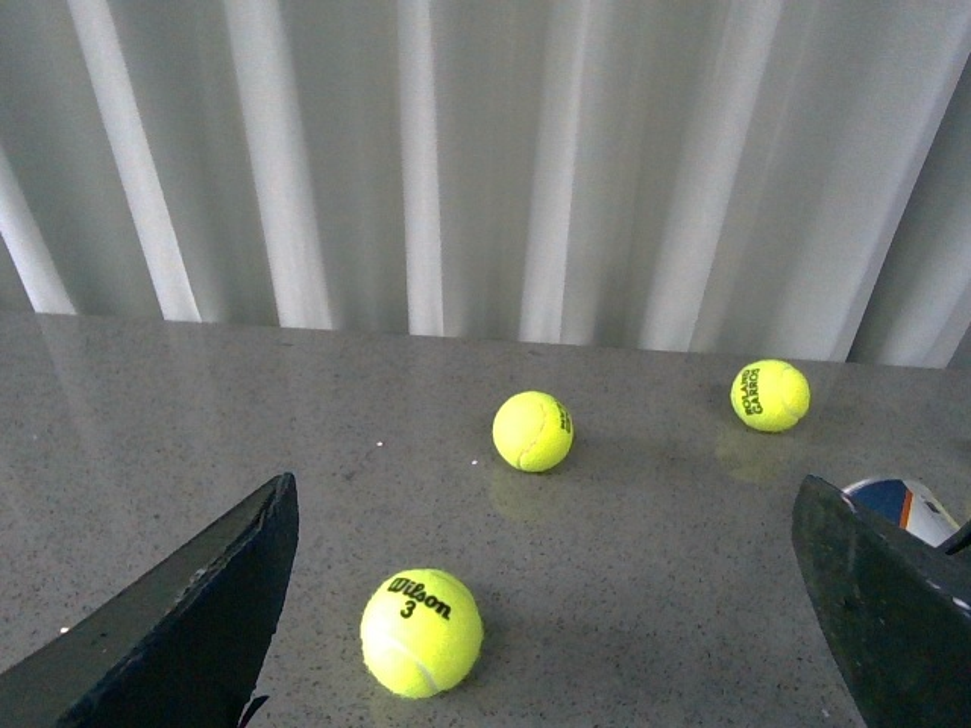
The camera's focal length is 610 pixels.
The yellow ball at (419, 622) — how wide is it in reality? Give it in m.

Somewhere near 0.069 metres.

Camera-to-yellow ball at (419, 622) range? Give it in m.

The depth is 0.325 metres.

